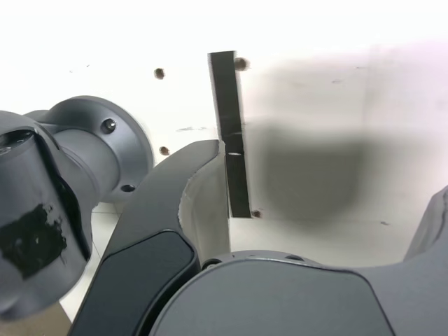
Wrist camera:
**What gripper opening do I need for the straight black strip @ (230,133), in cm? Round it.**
2cm.

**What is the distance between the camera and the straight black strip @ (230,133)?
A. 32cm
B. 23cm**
B.

